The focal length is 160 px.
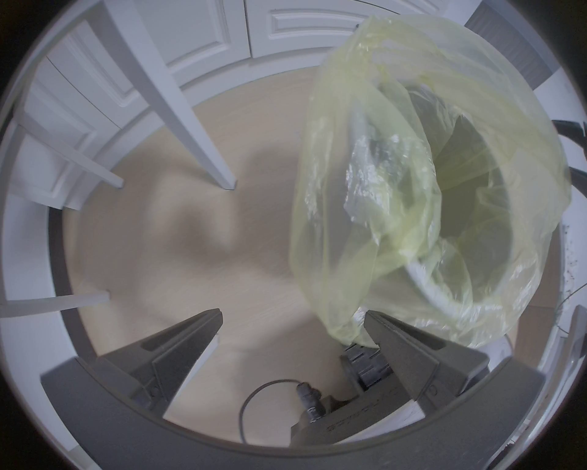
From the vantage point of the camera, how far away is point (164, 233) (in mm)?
299

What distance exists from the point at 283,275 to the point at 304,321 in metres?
0.102

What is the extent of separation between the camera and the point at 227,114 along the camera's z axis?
340mm

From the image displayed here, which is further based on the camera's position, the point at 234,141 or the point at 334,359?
the point at 234,141

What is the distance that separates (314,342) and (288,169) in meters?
0.368

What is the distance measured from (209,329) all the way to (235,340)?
0.904 ft

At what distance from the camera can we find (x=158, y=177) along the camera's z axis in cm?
31.3

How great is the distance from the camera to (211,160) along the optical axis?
0.207m

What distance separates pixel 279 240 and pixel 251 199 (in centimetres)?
10.3

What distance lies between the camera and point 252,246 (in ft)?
0.999

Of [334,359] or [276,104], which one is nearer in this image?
[334,359]

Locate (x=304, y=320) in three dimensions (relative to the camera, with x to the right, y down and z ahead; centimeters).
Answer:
(2.3, 17.0, 29.3)

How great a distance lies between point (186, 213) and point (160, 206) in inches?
3.36

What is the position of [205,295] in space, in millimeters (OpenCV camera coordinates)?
(-180, 122, 289)

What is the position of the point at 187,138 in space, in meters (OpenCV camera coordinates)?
(-0.128, -0.118, 0.151)

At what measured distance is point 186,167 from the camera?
31.9 centimetres

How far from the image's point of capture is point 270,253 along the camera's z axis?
0.305m

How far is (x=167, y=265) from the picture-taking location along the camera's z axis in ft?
0.956

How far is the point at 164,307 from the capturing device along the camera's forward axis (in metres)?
0.280

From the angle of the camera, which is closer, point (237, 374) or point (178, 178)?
point (237, 374)

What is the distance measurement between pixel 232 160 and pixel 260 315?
337 millimetres
